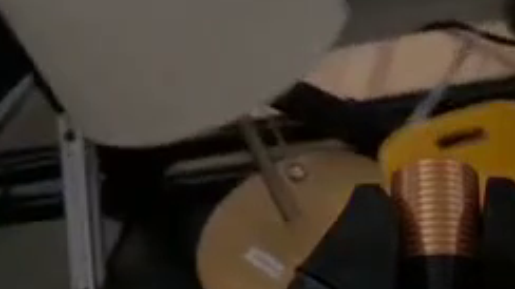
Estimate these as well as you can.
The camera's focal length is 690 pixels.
From this photo, how wide is the copper-topped battery? (Unit: centimetres)
Approx. 1.1 centimeters

What's the camera depth reading for the copper-topped battery? (Unit: centimetres)
Approx. 9.8 centimeters

